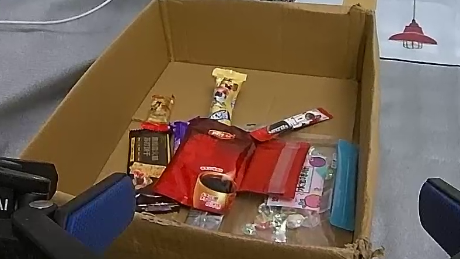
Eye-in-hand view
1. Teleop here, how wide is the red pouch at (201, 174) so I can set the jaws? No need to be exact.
The true width of the red pouch at (201, 174) is 7 centimeters.
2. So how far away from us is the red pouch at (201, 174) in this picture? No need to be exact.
The depth of the red pouch at (201, 174) is 40 centimeters.
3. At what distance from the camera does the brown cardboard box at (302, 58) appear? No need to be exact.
In this image, the depth of the brown cardboard box at (302, 58) is roughly 57 centimeters.
